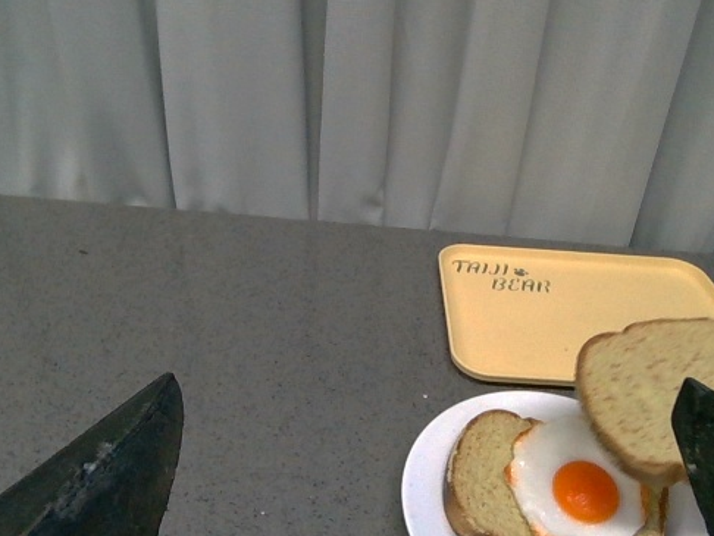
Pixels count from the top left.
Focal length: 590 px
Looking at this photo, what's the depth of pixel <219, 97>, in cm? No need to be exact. 68 centimeters
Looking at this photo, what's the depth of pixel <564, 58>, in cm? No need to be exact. 62 centimeters
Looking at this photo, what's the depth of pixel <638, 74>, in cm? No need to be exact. 62 centimeters
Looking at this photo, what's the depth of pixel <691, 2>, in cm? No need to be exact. 59 centimeters
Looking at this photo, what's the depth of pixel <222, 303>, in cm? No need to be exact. 59 centimeters
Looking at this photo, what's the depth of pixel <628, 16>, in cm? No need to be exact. 59 centimeters
